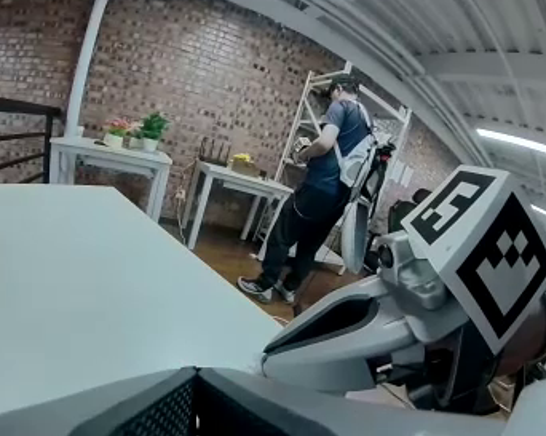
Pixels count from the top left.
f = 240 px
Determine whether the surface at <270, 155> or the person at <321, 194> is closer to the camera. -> the person at <321, 194>
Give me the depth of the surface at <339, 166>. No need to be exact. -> 155 cm
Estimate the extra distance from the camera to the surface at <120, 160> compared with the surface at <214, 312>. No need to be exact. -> 109 cm
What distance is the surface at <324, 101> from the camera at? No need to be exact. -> 277 cm
